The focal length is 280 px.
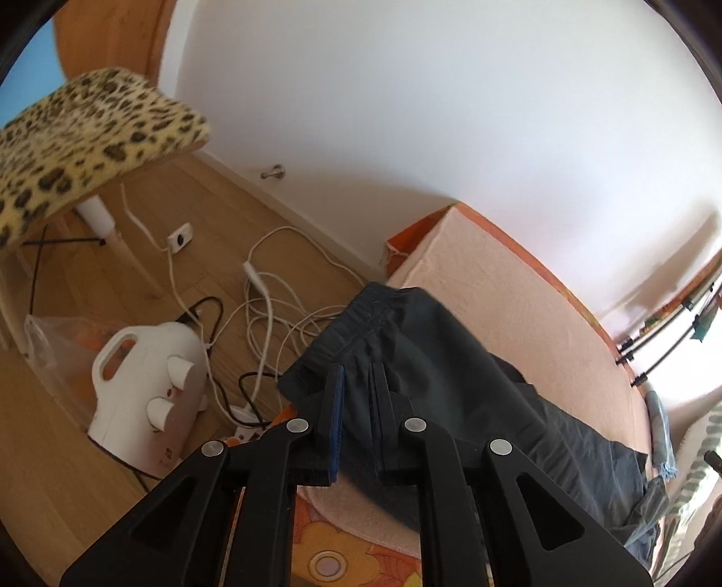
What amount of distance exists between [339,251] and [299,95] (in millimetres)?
446

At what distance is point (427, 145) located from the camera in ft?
1.625

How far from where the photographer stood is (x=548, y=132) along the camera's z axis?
0.349 metres

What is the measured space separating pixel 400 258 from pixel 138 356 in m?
0.580

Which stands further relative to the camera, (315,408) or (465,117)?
(465,117)

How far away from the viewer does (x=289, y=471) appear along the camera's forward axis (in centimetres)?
6.2

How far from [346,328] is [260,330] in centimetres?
41.0

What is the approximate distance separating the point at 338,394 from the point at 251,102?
0.857 meters

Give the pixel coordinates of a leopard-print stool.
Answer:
(90, 135)

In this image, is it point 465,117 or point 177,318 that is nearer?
point 465,117

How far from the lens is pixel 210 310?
538mm

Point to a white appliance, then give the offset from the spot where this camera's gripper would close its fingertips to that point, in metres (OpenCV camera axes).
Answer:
(145, 384), offset (-0.224, 0.055, 0.091)

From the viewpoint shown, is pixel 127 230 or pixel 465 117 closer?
pixel 465 117

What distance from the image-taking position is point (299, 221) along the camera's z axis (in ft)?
2.570

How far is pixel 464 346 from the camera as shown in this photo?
0.197 meters

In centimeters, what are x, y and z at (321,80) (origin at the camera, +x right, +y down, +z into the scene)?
(-8.2, -51.8, 49.9)

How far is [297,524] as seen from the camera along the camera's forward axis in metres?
0.120

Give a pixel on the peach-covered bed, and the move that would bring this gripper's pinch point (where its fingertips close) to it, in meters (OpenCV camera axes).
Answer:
(519, 293), offset (0.245, -0.044, 0.231)

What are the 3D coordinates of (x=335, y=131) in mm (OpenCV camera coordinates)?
(-49, -401, 571)

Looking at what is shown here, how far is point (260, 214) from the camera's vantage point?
77.6 cm
